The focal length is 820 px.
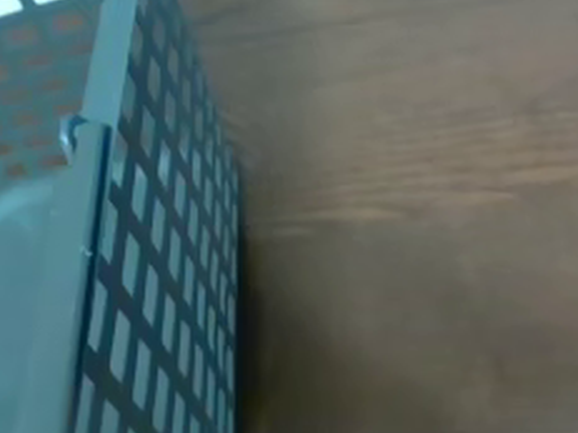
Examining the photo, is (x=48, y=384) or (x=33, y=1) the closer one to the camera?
(x=48, y=384)

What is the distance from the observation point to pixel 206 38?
738 mm

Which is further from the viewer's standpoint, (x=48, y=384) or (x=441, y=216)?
(x=441, y=216)

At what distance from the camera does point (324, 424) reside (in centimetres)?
48.3

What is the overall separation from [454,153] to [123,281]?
333 mm

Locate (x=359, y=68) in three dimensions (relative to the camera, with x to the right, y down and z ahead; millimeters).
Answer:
(54, -119, 654)

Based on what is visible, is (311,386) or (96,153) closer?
(96,153)

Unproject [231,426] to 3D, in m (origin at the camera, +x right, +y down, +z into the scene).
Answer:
(-0.033, 0.114, 0.454)

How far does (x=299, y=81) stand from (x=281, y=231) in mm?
151

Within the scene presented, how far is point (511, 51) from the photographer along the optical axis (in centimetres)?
61.7

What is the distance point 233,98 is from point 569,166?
0.271 m

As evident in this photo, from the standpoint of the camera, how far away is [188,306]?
1.271 feet

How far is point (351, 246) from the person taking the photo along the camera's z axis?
55.4cm

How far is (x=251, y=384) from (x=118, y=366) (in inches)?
9.30

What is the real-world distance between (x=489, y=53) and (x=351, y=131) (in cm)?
11.8

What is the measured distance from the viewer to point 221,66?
0.709 metres

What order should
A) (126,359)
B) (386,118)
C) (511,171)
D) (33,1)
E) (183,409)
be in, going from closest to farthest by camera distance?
(126,359)
(183,409)
(33,1)
(511,171)
(386,118)

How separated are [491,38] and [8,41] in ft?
1.180

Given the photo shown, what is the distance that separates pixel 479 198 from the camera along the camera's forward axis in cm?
54.8

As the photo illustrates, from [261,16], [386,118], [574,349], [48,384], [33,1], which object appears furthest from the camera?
[261,16]

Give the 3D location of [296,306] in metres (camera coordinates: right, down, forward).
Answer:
(0.003, 0.058, 0.538)

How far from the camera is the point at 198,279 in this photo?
0.418 metres

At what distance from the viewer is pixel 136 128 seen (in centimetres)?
33.7
